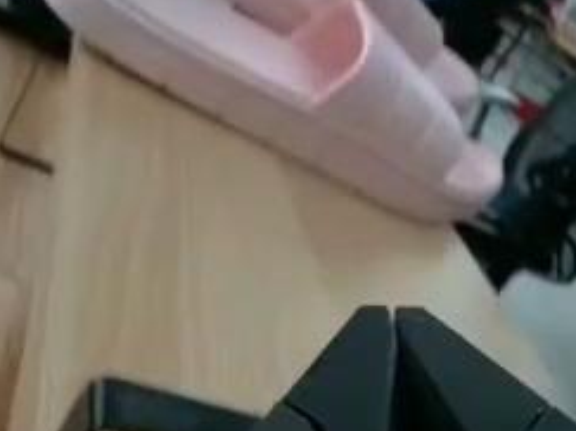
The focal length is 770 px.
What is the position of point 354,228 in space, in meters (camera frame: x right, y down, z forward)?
(0.027, 0.005, 0.313)

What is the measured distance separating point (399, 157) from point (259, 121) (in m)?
0.064

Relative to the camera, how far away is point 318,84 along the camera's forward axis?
1.068 ft

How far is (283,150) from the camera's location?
32.4 cm

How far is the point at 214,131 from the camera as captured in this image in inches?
12.18

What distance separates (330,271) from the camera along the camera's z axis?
0.884 ft

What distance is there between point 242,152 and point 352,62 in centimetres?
6.3

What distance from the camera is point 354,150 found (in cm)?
32.3

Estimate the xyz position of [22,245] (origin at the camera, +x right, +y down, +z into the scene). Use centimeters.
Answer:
(-14.7, 1.6, 43.7)

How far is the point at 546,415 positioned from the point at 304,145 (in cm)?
25.4

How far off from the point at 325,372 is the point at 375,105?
24.5 cm

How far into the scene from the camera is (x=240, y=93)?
30.1 cm

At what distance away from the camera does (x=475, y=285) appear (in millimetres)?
334

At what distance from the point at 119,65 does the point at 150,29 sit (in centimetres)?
2.4

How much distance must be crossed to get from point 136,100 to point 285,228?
0.243 ft

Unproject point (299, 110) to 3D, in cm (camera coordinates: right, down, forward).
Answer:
(0.5, -4.2, 30.7)

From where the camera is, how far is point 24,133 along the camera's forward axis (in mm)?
538

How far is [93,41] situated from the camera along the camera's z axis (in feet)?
0.947
